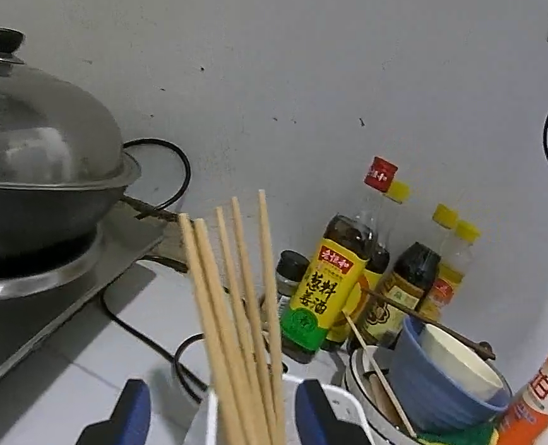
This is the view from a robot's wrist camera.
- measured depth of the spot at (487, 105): 50 centimetres.
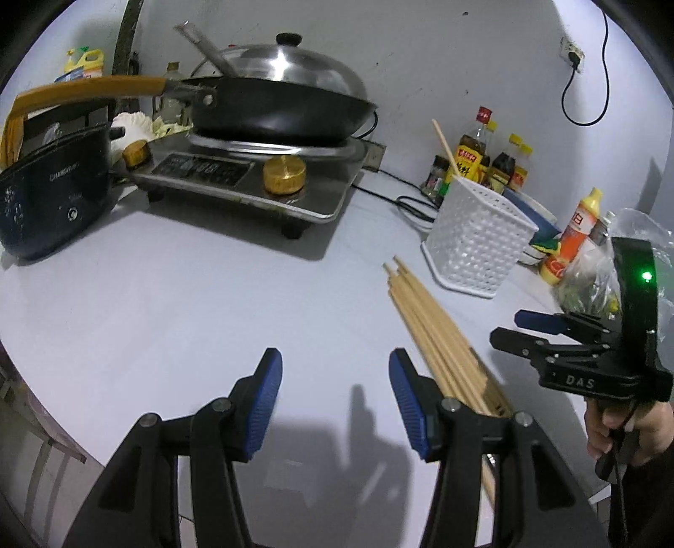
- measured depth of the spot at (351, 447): 14 centimetres.
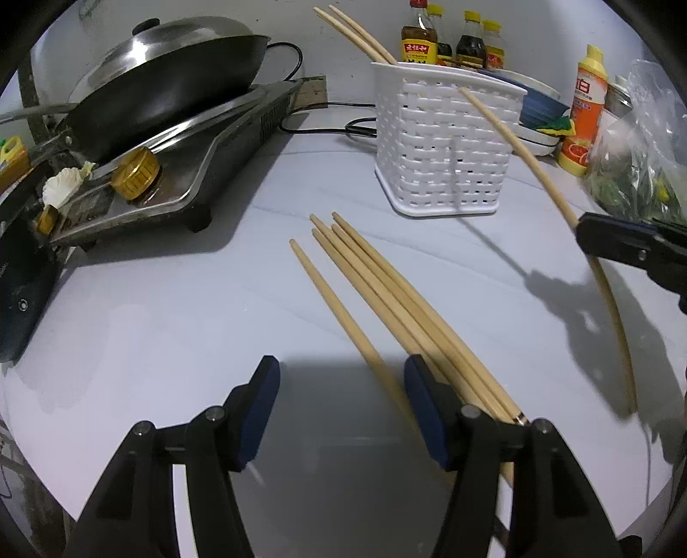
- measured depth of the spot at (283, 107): 34 centimetres.
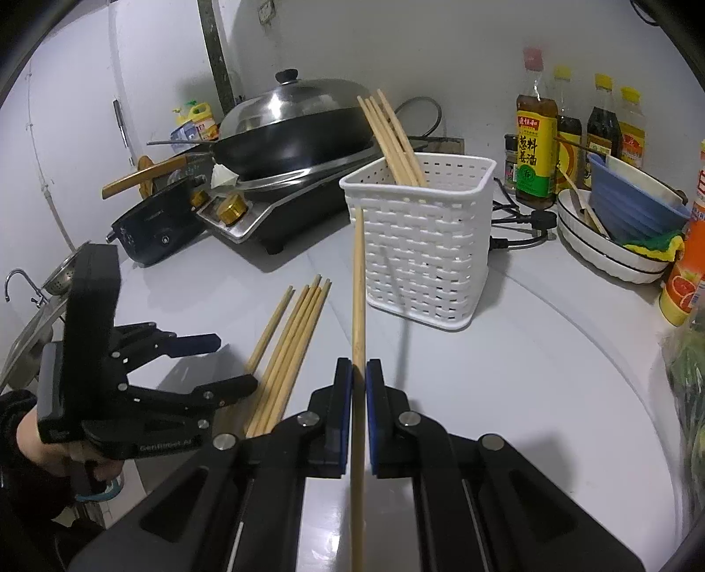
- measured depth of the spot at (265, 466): 6 centimetres.
